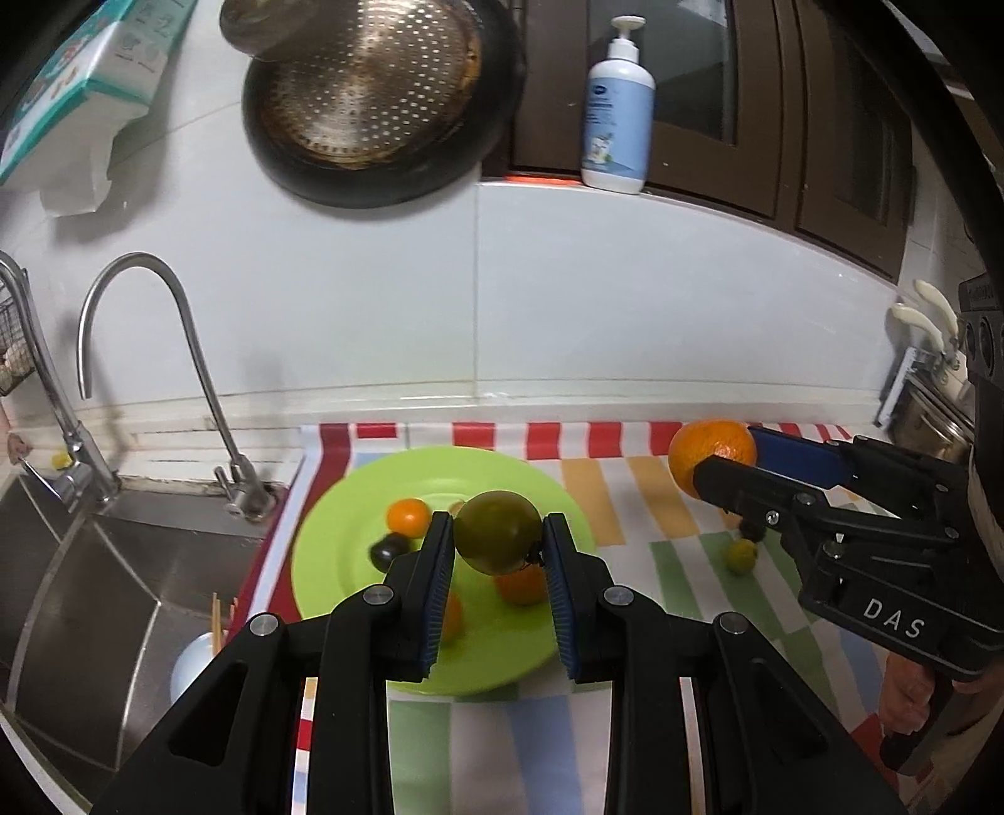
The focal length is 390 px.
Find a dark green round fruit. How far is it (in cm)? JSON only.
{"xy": [495, 532], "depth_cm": 10.9}
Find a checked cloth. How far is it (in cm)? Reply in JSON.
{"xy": [602, 494], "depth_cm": 32.9}
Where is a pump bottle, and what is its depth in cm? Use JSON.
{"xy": [619, 106], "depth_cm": 22.6}
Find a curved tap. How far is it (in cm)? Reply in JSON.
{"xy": [189, 328], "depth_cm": 20.5}
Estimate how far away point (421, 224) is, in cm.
27.5
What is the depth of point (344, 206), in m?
0.252
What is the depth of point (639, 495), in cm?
32.7
